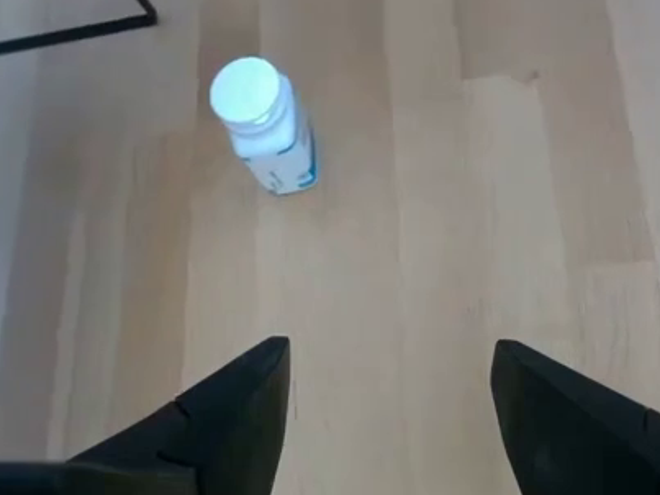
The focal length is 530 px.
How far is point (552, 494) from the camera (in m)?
0.08
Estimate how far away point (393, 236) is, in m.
0.33
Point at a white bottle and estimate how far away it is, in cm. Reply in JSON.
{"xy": [254, 104], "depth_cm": 27.3}
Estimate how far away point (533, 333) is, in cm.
29.8
